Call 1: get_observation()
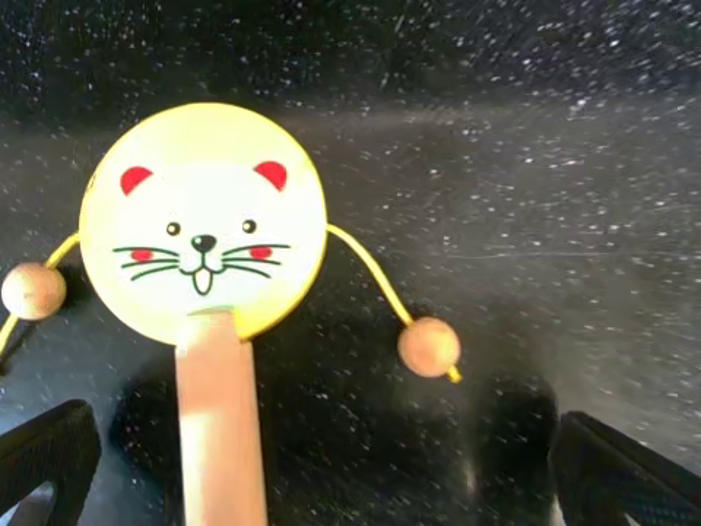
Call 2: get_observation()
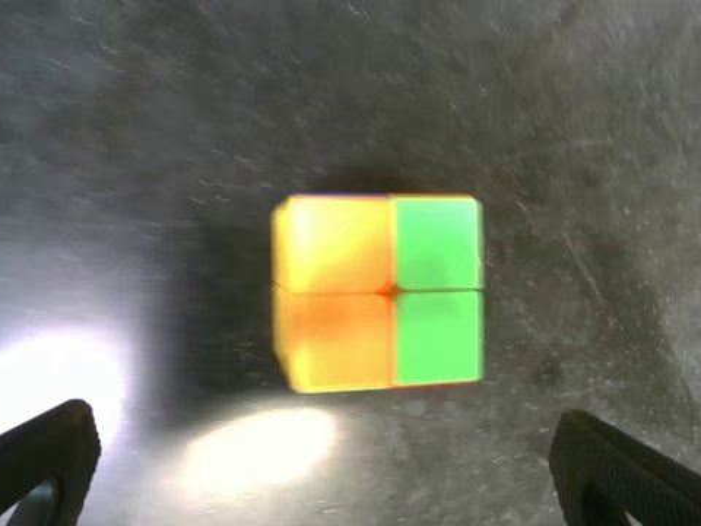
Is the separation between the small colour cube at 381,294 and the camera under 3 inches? no
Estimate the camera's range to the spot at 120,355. 6.0 inches
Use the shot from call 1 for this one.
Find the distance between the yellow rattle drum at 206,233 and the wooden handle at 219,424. 1.4 inches
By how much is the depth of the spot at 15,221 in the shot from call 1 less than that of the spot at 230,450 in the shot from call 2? 2.2 inches
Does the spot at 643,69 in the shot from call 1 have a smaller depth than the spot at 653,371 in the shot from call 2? yes
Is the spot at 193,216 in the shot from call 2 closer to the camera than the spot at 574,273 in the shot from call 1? no
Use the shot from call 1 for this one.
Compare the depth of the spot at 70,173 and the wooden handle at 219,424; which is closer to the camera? the wooden handle at 219,424
